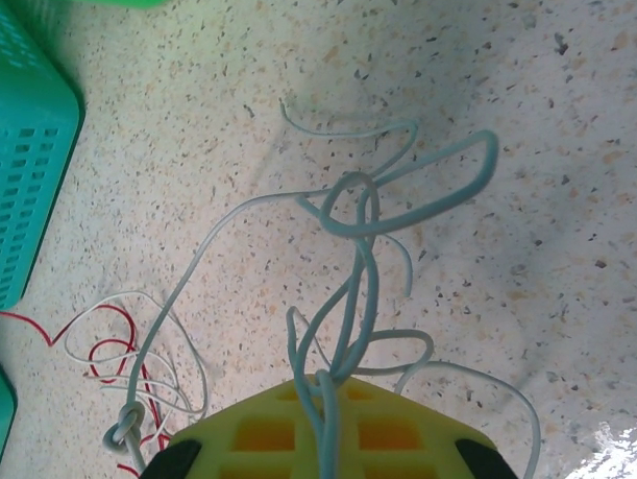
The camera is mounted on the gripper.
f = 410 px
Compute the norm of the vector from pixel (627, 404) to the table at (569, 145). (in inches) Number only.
3.0
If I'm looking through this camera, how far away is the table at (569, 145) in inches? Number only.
4.6
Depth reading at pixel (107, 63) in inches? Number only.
9.2
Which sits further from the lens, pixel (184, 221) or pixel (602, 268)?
pixel (184, 221)
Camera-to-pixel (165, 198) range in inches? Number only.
8.6
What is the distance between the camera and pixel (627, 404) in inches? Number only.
4.5
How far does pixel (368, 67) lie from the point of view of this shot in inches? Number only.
5.9
